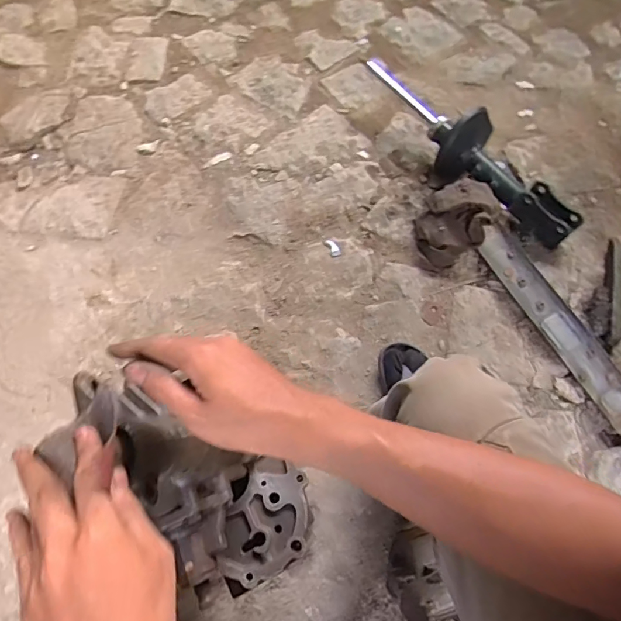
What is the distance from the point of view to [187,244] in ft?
3.379

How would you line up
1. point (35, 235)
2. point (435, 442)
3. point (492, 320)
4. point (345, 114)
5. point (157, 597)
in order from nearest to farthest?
point (157, 597) → point (435, 442) → point (492, 320) → point (35, 235) → point (345, 114)

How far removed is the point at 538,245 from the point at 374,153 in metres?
0.418

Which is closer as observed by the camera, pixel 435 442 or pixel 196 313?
pixel 435 442

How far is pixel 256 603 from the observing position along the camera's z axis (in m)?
0.753

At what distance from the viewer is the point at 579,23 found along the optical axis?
3.945 feet

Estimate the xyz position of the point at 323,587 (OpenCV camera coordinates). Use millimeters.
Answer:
(21, 442, 744)

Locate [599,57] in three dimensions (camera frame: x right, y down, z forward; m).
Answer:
(0.718, -0.629, 1.160)

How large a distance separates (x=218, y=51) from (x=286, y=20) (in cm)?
21.2

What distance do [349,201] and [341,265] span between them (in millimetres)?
166

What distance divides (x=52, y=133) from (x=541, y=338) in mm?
1232

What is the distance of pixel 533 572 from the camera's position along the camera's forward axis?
0.297m

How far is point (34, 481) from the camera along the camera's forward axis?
0.955 feet

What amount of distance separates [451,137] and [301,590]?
887 millimetres

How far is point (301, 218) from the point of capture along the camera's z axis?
41.02 inches

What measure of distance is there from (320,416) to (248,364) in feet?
0.201

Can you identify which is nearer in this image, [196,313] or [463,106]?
[196,313]

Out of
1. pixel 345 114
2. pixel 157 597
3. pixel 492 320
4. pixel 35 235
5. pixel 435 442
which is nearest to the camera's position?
pixel 157 597

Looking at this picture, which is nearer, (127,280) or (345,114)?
(127,280)

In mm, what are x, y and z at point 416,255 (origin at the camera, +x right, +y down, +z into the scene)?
(222, -115, 981)

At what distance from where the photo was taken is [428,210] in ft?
3.140

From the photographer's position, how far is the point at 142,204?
1076 millimetres

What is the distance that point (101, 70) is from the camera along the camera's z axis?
1241 millimetres
